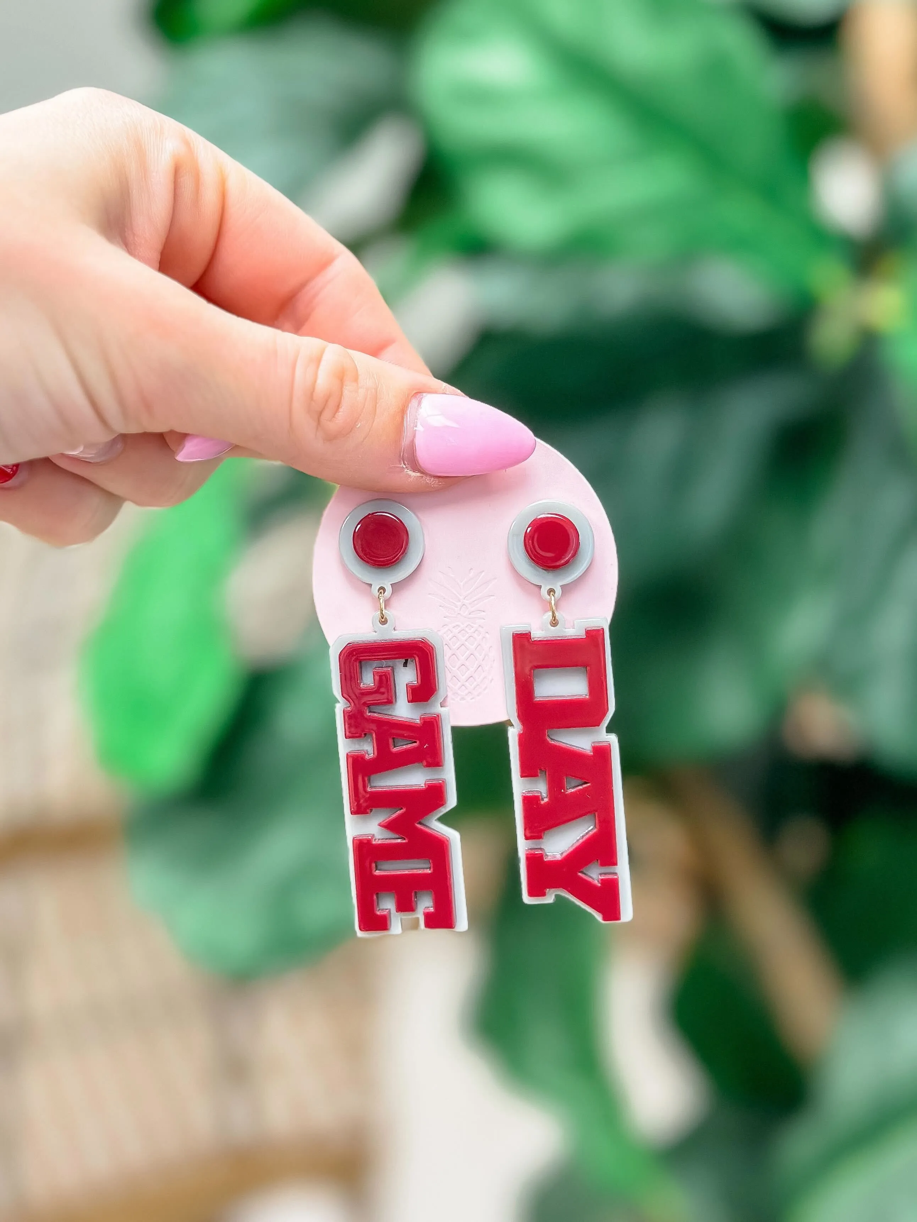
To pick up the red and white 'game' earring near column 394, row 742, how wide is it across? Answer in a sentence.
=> Measured across, the red and white 'game' earring near column 394, row 742 comes to 1.8 centimetres.
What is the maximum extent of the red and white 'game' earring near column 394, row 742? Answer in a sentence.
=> Based on the photo, the length of the red and white 'game' earring near column 394, row 742 is estimated at 7.2 centimetres.
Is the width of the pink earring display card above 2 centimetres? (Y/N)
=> Y
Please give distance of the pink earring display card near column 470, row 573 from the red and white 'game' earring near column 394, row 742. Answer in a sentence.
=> Taking depth into account, the pink earring display card near column 470, row 573 and the red and white 'game' earring near column 394, row 742 are 3.1 centimetres apart.
